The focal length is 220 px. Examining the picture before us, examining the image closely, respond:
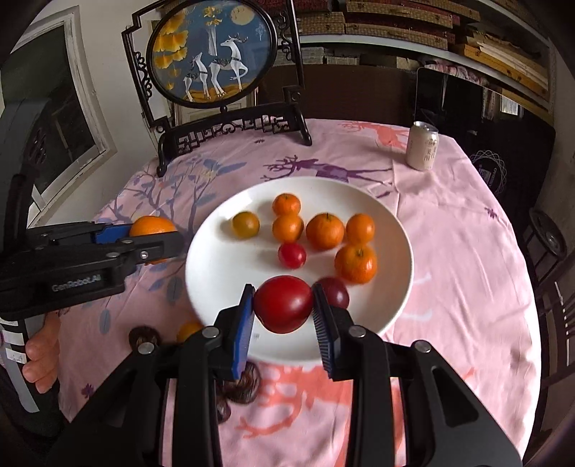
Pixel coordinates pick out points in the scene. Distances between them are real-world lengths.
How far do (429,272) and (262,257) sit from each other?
0.207m

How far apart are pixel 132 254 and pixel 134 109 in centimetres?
150.1

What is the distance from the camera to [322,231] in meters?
0.241

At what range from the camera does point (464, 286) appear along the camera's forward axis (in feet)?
0.646

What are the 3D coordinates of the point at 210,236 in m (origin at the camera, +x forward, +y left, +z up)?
(0.276, 0.096, -0.002)

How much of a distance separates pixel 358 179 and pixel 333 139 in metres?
0.191

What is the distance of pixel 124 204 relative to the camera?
0.424 meters

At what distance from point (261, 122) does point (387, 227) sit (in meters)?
0.418

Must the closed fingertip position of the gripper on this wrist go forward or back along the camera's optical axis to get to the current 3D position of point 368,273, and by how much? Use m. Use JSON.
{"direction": "forward", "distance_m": 0.076}

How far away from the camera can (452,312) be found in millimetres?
181

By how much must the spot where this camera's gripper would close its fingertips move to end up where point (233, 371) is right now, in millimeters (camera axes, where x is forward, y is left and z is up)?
(-65, 18, -10)

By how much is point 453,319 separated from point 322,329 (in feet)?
0.641

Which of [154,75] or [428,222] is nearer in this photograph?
[428,222]

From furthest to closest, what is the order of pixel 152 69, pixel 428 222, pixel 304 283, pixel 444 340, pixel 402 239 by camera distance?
pixel 152 69, pixel 428 222, pixel 402 239, pixel 444 340, pixel 304 283

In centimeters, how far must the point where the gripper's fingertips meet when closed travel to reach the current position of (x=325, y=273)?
12.0

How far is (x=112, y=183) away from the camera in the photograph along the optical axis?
100.7 cm

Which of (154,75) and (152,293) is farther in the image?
(154,75)

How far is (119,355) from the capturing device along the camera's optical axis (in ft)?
0.613

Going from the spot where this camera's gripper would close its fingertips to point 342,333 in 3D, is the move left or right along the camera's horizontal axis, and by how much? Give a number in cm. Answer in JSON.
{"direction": "right", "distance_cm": 2.1}

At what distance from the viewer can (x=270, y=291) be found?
0.111 metres

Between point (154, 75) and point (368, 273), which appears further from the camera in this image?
point (154, 75)

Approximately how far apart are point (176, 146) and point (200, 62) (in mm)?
237

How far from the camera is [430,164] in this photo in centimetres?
35.8

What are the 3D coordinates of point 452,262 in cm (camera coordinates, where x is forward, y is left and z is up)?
(22.4, -21.8, -3.5)

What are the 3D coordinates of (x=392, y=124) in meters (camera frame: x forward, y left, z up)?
(0.928, -0.552, 0.564)

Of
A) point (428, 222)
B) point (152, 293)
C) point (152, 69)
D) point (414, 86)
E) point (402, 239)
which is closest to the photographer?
point (402, 239)

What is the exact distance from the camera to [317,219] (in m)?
0.248
